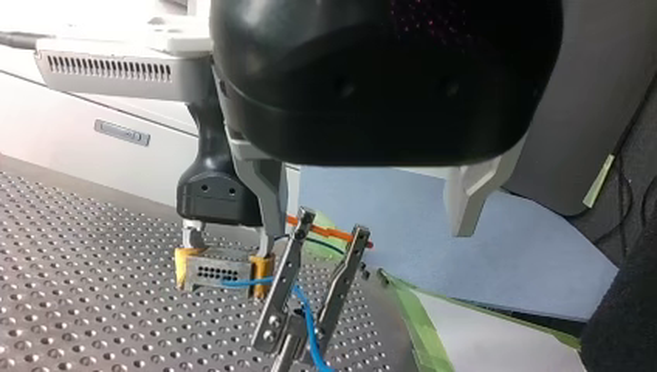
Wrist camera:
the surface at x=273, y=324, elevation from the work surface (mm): 117
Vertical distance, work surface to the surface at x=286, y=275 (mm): 139
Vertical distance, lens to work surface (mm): 213
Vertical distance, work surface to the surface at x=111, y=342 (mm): 0
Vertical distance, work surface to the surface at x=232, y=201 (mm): 127
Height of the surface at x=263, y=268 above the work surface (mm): 90
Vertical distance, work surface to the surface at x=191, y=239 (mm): 91
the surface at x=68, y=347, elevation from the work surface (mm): 0
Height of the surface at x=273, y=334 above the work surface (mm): 113
